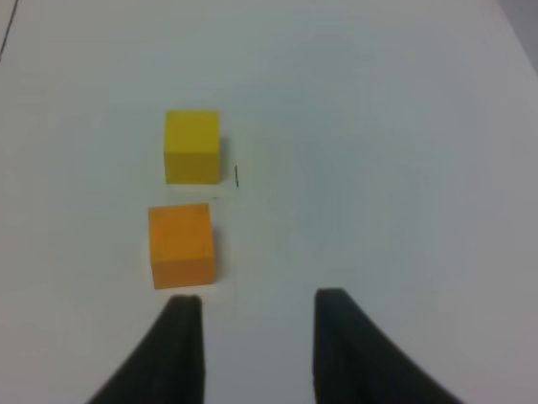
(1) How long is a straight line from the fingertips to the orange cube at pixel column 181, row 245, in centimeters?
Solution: about 24.1 cm
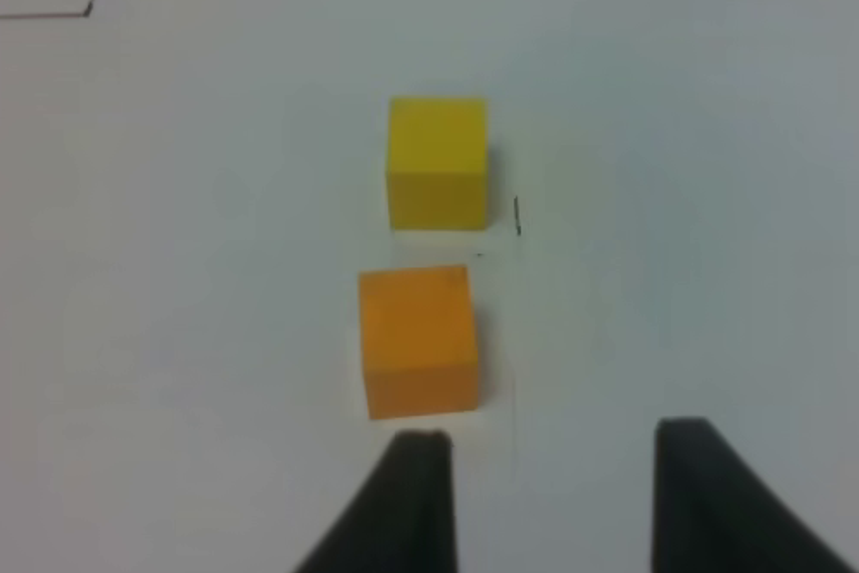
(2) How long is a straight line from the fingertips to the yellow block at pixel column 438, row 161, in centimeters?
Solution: about 28.4 cm
